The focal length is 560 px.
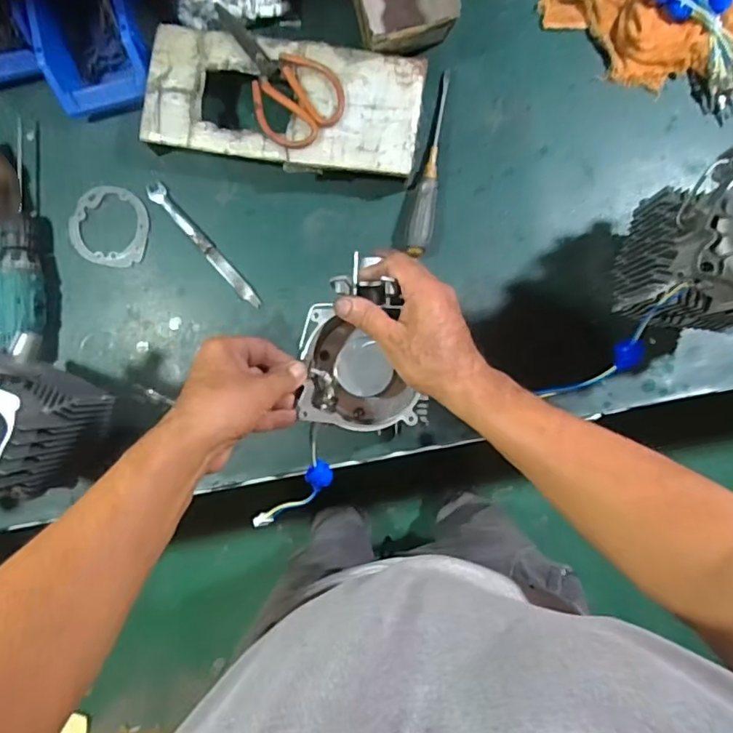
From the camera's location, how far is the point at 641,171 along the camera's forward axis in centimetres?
69.2

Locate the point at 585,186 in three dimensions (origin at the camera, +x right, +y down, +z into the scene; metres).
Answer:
(0.266, -0.219, 0.681)

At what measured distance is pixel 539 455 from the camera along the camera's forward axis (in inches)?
16.00

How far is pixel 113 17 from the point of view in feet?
2.152

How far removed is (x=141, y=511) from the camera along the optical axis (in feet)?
1.150

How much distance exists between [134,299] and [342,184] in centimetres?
30.5

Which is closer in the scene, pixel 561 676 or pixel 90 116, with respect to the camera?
pixel 561 676

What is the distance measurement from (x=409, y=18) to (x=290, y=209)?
0.281 meters

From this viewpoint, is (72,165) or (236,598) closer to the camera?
(72,165)

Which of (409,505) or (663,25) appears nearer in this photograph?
(663,25)

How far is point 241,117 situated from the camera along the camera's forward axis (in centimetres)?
71.9

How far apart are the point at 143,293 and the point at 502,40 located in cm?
55.5

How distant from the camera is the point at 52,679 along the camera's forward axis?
0.291 m

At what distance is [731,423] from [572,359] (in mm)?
930

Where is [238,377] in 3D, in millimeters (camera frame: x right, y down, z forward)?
(-98, 9, 428)

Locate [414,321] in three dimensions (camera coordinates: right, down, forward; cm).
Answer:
(3.9, -3.7, 45.9)

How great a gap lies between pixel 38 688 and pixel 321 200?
0.578 m

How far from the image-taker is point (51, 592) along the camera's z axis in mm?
300

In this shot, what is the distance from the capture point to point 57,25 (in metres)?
0.710

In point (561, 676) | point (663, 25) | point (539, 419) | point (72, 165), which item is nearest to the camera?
point (561, 676)

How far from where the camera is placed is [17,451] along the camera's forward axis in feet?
1.769

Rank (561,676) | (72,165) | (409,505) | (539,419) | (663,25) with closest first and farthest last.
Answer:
(561,676) → (539,419) → (663,25) → (72,165) → (409,505)

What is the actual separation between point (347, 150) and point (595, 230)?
0.318m
